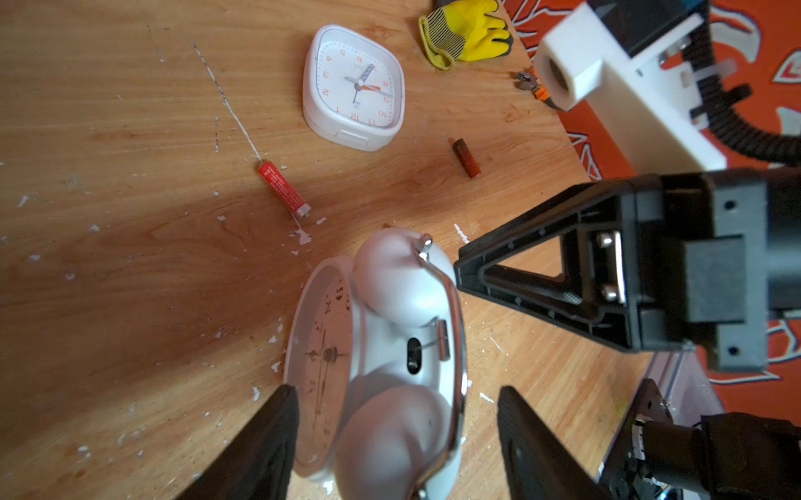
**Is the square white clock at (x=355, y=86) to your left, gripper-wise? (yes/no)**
Yes.

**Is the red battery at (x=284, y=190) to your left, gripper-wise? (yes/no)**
Yes.

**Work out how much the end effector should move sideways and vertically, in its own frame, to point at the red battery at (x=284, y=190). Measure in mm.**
Left by 95 millimeters, up by 23 millimeters.

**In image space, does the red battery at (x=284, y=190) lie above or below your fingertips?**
Above.

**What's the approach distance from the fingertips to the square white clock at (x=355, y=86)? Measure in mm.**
231 millimeters.

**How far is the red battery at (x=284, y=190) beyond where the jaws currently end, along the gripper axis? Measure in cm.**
15.2 centimeters.

